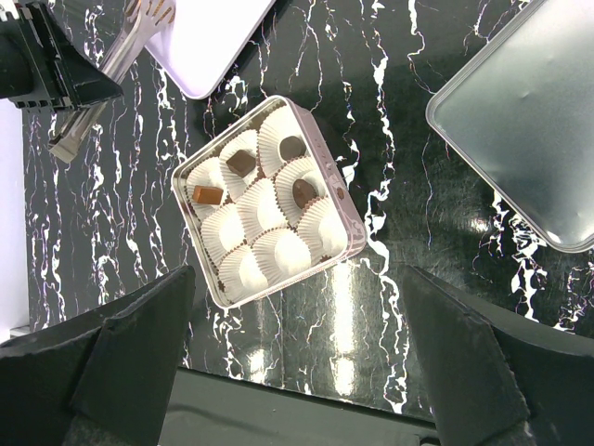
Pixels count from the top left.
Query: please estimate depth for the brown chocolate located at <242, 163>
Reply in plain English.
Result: About 43.6cm.
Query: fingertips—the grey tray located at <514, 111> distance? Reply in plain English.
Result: The fingertips are 28.5cm from the grey tray located at <514, 111>.
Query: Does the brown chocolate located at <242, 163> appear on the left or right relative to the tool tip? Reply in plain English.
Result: Looks like left.
